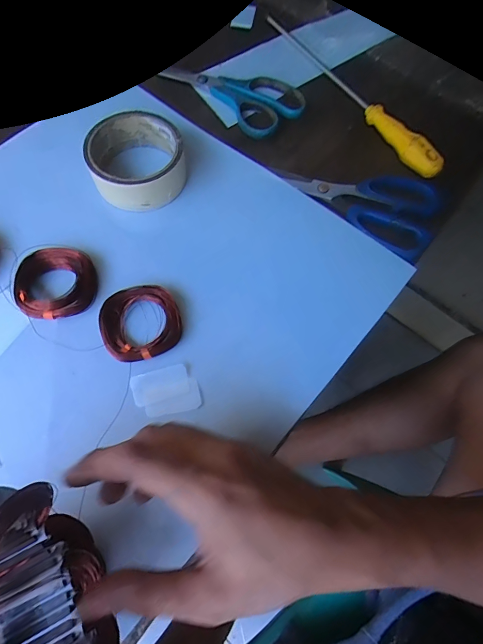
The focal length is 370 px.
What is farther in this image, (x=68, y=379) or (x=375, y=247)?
(x=375, y=247)

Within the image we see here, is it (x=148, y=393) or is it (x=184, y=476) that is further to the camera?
(x=148, y=393)

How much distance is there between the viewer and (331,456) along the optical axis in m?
0.561

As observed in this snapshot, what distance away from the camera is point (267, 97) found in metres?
0.420

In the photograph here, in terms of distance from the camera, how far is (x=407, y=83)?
0.451 m

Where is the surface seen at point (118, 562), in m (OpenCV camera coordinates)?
(-0.084, 0.164, 0.251)

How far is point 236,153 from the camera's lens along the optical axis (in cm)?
37.3

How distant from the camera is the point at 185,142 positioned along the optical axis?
1.187 feet

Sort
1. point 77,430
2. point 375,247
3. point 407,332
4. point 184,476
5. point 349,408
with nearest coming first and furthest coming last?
point 184,476
point 77,430
point 375,247
point 349,408
point 407,332

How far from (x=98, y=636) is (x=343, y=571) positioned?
0.140 metres

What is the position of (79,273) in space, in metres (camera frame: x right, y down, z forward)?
(-0.138, -0.041, 0.313)

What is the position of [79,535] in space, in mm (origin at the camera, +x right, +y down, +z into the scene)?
(-100, 131, 227)

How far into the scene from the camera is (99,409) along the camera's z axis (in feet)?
0.932

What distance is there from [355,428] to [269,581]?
1.284 ft

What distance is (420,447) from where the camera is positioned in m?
0.512

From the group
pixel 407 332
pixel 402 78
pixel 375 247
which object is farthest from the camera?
pixel 407 332

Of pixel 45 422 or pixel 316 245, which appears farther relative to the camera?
pixel 316 245

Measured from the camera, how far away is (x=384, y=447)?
21.06 inches

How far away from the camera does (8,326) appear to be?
0.305m

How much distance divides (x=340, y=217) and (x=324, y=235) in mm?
22

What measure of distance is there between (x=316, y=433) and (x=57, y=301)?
1.378 feet

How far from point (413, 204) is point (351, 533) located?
0.298 metres

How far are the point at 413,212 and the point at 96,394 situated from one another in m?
0.330
